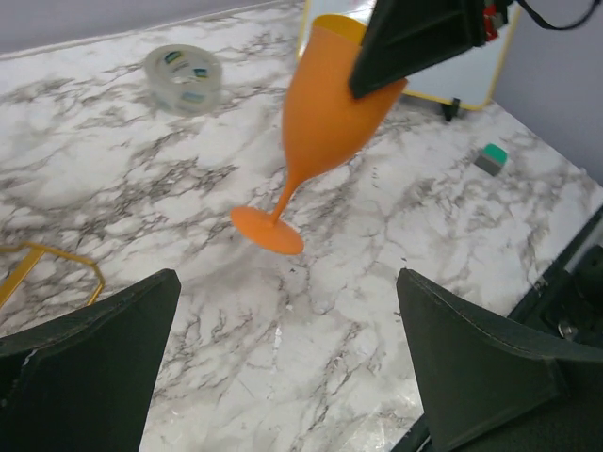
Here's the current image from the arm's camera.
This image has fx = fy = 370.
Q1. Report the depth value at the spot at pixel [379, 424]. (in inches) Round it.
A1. Looks like 15 in.

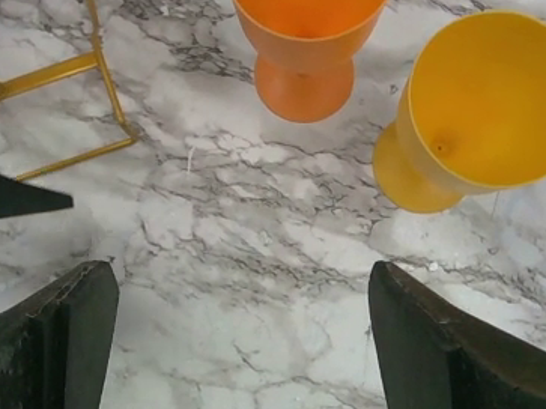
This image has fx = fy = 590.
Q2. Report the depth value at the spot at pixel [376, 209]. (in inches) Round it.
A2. Looks like 17 in.

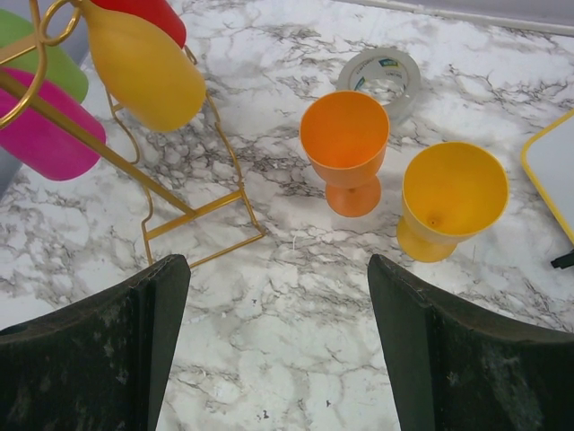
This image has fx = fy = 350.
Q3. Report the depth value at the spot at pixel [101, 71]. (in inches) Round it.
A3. Looks like 11 in.

